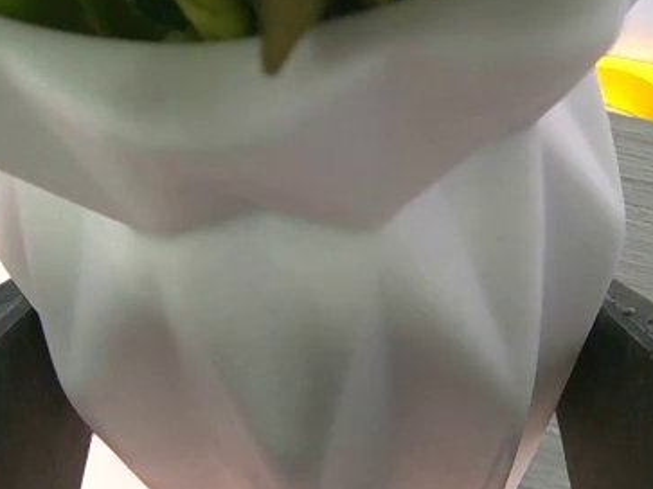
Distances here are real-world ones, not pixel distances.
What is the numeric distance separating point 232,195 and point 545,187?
0.034m

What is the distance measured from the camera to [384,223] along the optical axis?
7.0cm

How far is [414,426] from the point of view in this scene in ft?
0.280

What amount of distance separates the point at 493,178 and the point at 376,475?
37 mm

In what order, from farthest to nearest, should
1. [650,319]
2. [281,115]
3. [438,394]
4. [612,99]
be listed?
[612,99] → [650,319] → [438,394] → [281,115]

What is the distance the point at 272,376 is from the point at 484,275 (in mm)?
23

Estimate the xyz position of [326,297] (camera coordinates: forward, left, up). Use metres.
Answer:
(0.071, 0.000, -0.005)

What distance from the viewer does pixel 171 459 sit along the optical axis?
3.80 inches

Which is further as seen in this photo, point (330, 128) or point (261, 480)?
point (261, 480)

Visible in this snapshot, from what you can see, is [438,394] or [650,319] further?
[650,319]

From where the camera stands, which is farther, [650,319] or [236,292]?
[650,319]

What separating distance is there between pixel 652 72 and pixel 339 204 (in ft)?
1.146

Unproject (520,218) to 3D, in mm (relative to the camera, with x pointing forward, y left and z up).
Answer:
(77, -19, 3)

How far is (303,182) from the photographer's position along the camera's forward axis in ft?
0.208

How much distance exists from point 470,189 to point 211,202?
0.080 ft

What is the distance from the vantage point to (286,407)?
0.079 m

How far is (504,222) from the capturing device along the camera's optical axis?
7.6cm

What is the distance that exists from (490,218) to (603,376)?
0.170 feet

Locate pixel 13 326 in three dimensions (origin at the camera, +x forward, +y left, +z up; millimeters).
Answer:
(105, 41, -11)

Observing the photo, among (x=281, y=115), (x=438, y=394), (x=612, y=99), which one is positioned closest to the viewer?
(x=281, y=115)

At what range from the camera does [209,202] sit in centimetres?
6.6

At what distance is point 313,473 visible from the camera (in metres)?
0.086

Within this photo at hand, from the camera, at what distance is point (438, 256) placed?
0.073 meters
